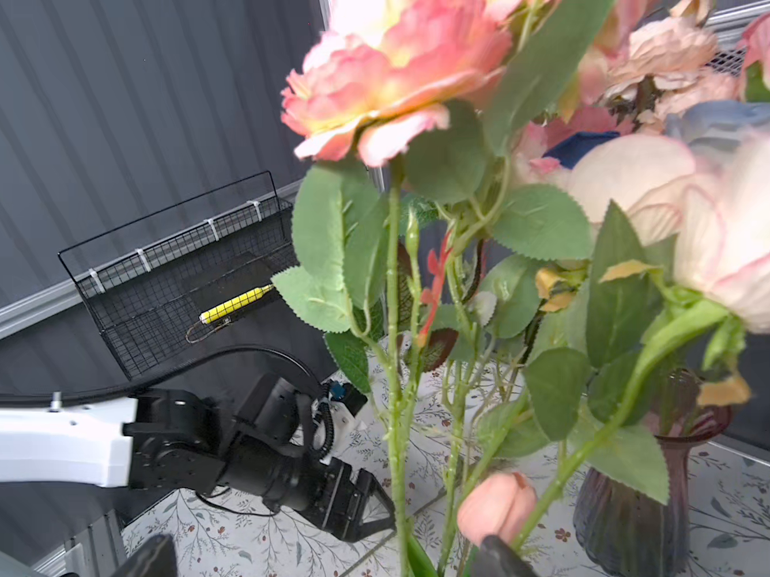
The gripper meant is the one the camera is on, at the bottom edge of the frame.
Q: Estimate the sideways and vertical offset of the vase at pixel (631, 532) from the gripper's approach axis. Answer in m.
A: right by 0.299 m, down by 0.245 m
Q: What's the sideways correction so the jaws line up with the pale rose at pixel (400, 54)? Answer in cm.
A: right by 2.1 cm
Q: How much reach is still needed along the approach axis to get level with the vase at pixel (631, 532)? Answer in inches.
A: ~8.0 in
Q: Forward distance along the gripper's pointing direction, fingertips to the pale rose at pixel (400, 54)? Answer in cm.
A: ~7.6 cm
